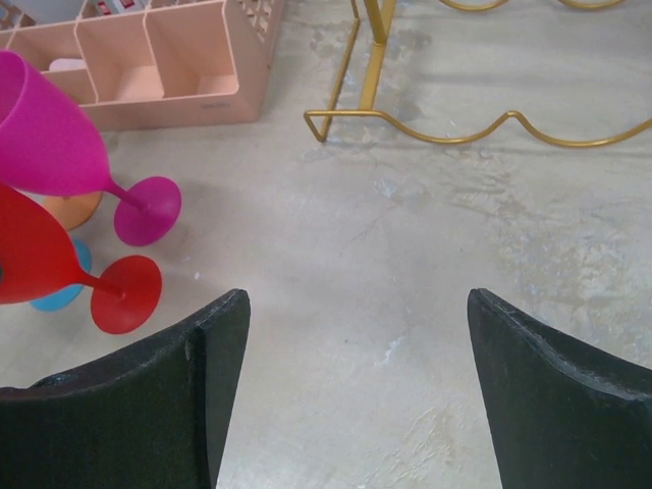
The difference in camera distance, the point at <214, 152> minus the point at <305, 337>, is 4 in.
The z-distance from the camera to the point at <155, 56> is 17 in.
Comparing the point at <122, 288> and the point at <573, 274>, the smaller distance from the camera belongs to the point at <573, 274>.
